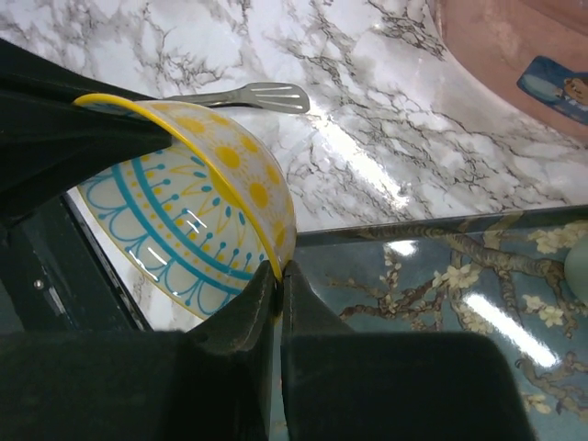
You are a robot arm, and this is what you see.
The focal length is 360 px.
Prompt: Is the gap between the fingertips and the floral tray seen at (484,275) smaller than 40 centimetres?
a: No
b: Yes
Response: b

